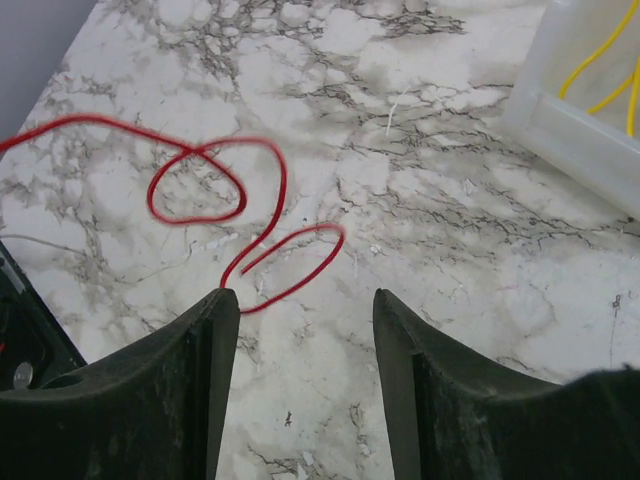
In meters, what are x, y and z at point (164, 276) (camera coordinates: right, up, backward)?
(-0.133, -0.031, -0.370)

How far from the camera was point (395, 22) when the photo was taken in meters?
0.33

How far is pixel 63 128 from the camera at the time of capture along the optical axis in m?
0.54

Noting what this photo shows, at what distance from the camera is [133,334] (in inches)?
14.47

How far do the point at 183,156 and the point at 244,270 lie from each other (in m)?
0.15

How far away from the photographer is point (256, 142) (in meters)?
0.36

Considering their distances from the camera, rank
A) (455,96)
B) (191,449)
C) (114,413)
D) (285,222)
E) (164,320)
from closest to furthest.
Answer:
1. (114,413)
2. (191,449)
3. (455,96)
4. (285,222)
5. (164,320)

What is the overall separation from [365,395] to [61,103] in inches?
21.71

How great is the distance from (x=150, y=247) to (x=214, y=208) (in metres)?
0.08

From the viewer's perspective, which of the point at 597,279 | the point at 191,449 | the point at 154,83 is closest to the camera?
the point at 191,449

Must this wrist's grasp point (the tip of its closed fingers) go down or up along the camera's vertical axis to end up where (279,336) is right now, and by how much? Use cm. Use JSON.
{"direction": "down", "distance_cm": 4.6}

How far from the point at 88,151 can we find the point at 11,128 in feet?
0.82

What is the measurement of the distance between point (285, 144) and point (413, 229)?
0.13 meters

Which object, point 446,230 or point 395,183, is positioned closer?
point 446,230

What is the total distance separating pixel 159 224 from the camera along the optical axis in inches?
15.46

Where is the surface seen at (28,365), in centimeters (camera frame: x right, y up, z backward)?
(-28.2, -12.1, -41.4)

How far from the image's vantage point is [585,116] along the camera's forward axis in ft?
0.66

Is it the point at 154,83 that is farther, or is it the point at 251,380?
the point at 154,83

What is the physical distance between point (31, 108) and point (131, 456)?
0.74 m

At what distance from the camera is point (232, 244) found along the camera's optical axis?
1.125 feet

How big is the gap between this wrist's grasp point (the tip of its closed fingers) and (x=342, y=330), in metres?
0.13

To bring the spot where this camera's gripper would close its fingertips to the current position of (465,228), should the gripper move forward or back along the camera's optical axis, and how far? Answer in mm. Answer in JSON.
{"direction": "forward", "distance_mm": 108}

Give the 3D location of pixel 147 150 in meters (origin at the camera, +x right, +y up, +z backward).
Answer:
(-0.174, 0.090, -0.437)

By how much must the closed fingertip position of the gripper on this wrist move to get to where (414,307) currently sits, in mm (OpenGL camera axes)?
(61, -20, -108)

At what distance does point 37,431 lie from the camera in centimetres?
4.9

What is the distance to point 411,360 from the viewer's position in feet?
0.28
